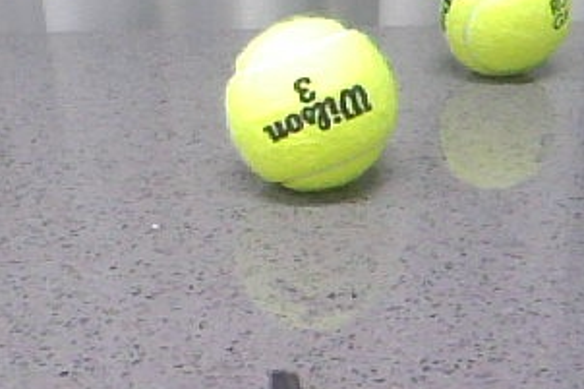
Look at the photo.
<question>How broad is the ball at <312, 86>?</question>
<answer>Approx. 6.7 centimeters.</answer>
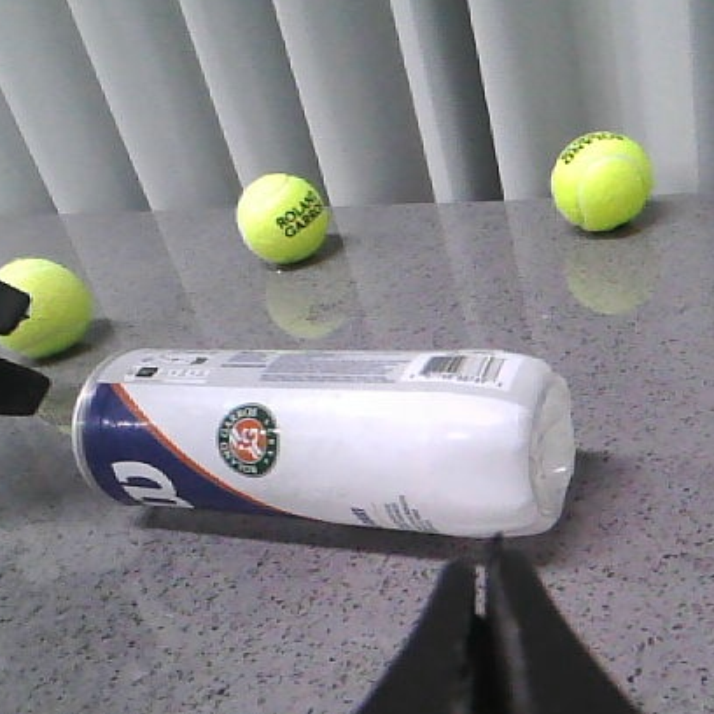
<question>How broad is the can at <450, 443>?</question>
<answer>Approx. 7.0 centimeters.</answer>
